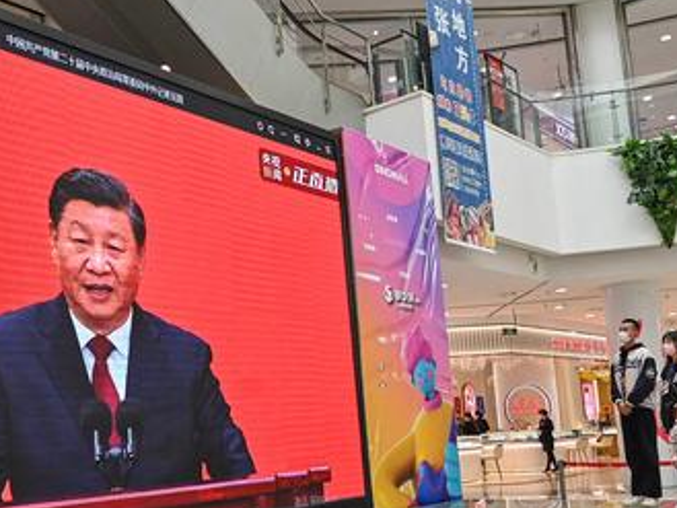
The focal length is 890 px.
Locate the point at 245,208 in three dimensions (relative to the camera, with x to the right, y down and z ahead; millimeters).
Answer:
(-617, -300, 5911)

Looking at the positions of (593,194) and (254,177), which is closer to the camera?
(254,177)

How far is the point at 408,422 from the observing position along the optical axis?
23.6 ft

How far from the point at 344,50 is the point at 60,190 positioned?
4.84 meters

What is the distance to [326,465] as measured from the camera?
6143 millimetres

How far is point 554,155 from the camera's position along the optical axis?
11.2 metres

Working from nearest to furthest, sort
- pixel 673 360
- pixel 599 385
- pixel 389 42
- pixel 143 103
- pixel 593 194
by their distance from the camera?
1. pixel 143 103
2. pixel 673 360
3. pixel 389 42
4. pixel 593 194
5. pixel 599 385

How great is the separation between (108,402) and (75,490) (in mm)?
519

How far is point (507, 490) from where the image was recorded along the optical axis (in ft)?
32.4

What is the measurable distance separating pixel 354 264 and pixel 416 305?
932 millimetres

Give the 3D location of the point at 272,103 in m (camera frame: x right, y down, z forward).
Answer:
(-0.55, -1.23, 7.38)

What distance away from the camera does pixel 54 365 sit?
444cm

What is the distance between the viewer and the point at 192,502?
5.01 m

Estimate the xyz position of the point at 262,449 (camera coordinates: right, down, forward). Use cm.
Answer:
(-48, 124, 562)

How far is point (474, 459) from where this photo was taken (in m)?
13.0

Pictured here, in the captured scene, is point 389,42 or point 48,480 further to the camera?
point 389,42

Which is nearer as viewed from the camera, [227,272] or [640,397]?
[227,272]

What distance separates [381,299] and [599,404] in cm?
1640

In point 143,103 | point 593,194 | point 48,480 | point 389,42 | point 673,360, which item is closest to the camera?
point 48,480

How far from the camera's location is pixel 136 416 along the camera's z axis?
4.80 m

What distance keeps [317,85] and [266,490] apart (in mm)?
4074

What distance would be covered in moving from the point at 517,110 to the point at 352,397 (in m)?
5.26

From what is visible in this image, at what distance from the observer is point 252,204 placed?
598 cm
